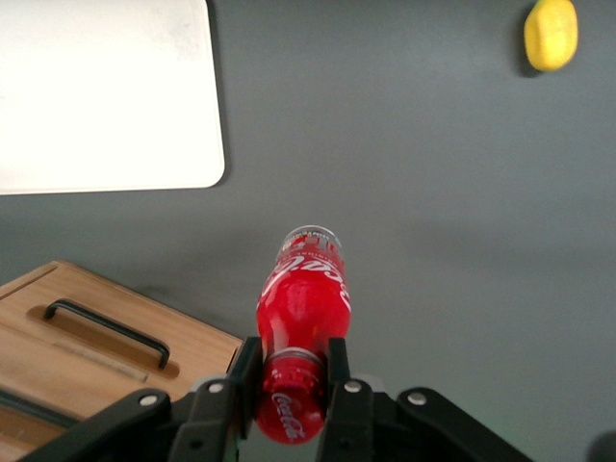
> From this vantage point, how far off is point (501, 209)?
~54.9 cm.
> Do you see a bottle anywhere? (Y/N)
Y.
